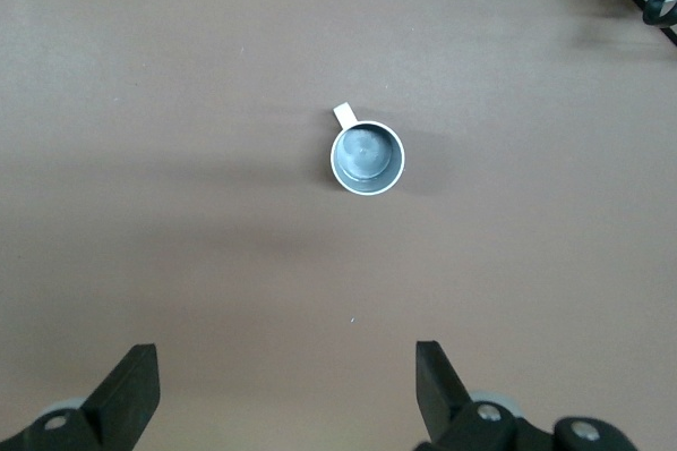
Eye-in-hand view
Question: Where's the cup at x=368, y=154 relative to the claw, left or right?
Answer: right

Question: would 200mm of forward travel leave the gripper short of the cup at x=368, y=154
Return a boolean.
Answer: true

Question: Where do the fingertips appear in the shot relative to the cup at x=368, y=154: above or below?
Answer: below

